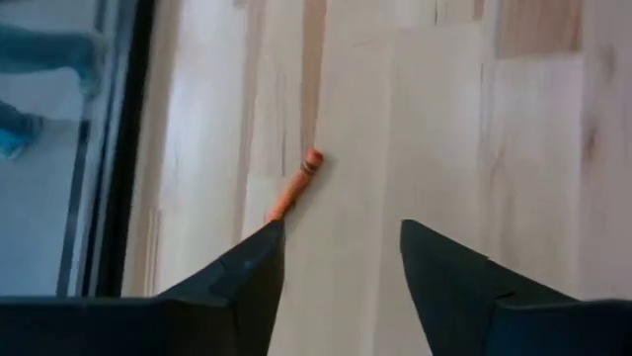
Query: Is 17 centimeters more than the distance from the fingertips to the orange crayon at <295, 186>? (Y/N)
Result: Y
